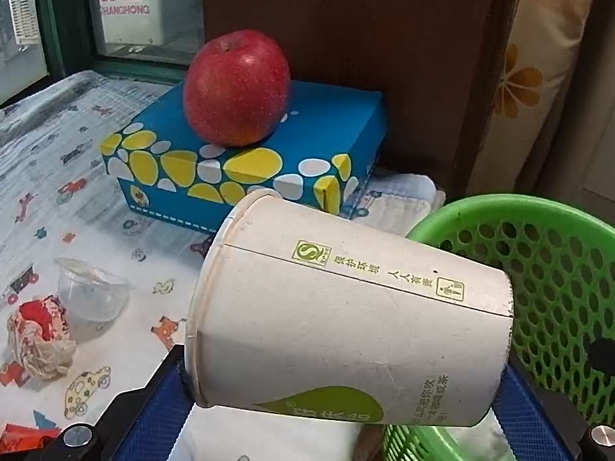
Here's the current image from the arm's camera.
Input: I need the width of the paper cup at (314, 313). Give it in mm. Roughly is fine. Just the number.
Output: 57
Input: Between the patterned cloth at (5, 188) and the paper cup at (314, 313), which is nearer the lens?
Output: paper cup
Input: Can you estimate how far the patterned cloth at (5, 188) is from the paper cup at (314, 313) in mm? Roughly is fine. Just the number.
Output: 531
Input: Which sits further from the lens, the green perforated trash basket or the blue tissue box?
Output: green perforated trash basket
